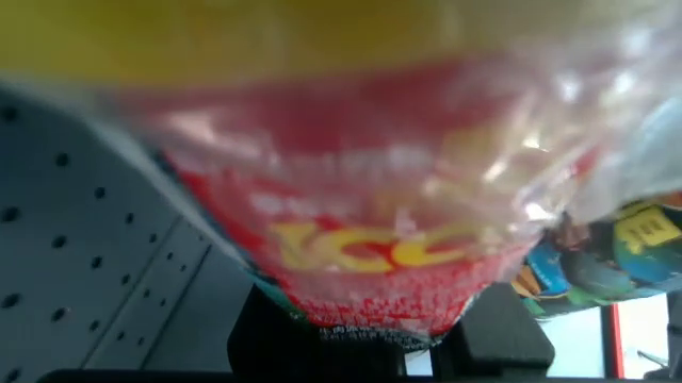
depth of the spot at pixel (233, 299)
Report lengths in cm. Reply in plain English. The spot at pixel (233, 299) sits about 24 centimeters away.
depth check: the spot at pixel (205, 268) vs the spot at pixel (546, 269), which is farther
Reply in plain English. The spot at pixel (205, 268), by depth.
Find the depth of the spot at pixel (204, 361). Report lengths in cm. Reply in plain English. It's about 22 centimeters away.
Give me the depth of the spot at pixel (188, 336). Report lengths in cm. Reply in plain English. Its depth is about 23 centimeters.
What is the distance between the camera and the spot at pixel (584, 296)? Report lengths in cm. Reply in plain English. I'd say 20 centimeters.
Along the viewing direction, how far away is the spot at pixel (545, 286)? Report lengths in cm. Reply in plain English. That's 21 centimeters.
